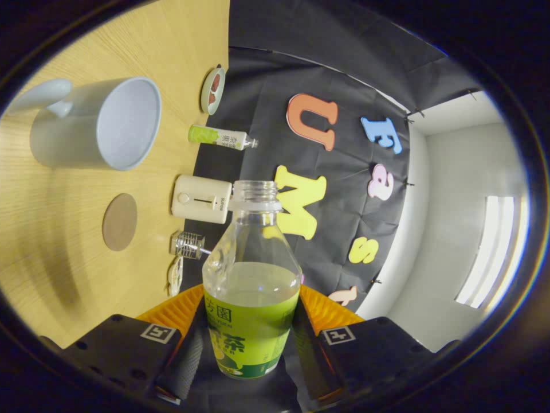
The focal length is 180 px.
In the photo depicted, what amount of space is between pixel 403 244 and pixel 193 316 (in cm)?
163.0

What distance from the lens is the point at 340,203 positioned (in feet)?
3.098

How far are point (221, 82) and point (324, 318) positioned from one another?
726 mm

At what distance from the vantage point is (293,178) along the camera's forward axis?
0.841 metres

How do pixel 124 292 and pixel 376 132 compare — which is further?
pixel 376 132

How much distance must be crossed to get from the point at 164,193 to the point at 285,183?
1.781 feet

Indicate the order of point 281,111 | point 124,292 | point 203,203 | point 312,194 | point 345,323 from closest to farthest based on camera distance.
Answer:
point 345,323, point 124,292, point 203,203, point 281,111, point 312,194

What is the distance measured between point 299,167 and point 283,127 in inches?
8.79

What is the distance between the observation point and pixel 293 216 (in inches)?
34.79

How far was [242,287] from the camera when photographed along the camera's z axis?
0.087 meters

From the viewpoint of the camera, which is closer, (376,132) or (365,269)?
(376,132)

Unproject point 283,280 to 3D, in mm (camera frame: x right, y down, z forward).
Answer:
(5, 47, 94)

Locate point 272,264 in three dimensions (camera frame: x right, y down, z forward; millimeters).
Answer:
(-1, 36, 96)

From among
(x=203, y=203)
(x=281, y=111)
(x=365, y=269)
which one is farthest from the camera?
(x=365, y=269)

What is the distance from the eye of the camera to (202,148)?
690 millimetres

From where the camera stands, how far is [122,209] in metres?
0.233

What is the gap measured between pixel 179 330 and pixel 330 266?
107.3 cm

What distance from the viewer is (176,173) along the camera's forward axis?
18.07 inches

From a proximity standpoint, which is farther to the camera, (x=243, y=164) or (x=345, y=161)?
(x=345, y=161)

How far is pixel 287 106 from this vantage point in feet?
2.445

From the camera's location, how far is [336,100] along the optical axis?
2.620 feet

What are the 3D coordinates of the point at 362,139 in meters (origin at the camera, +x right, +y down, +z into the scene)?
(0.508, -0.436, 0.900)

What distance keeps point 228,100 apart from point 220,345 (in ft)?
2.885
